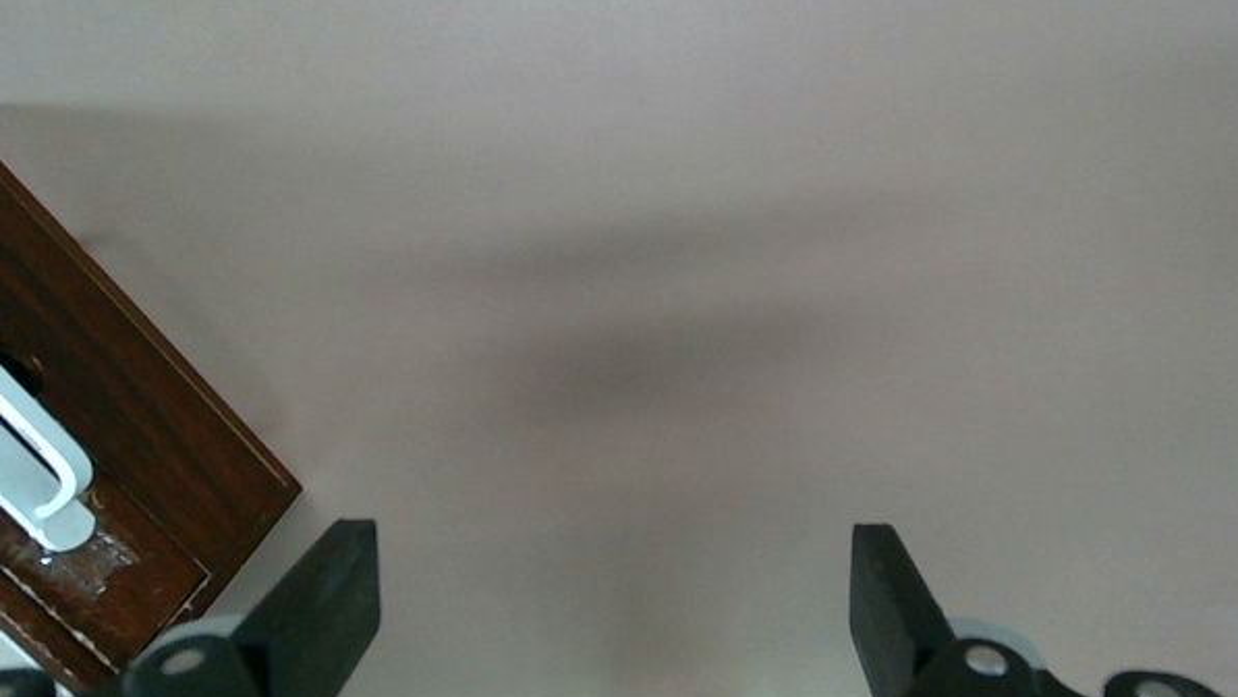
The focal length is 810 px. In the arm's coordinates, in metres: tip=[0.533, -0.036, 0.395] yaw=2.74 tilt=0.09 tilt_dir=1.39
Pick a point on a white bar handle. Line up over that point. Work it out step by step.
White bar handle: at (38, 490)
Spot straight below the gripper: (635, 164)
Gap right in the picture ≈ -0.308 m
Gap up in the picture ≈ -0.133 m
Picture right, in the arm's axes = (cos(yaw), sin(yaw)) = (cos(2.74), sin(2.74)) = (-0.920, 0.391)
Picture up, in the arm's axes = (-sin(yaw), cos(yaw)) = (-0.391, -0.920)
Move = gap right × picture right + gap up × picture up = -0.308 × (-0.920, 0.391) + (-0.133) × (-0.391, -0.920) = (0.335, 0.002) m
Target = tip + move = (0.533, -0.036) + (0.335, 0.002) = (0.868, -0.034) m
Distance to move = √(0.335² + 0.002²) = 0.335 m
Lined up already (within 0.02 m)? 0.335 ≥ 0.02, so no
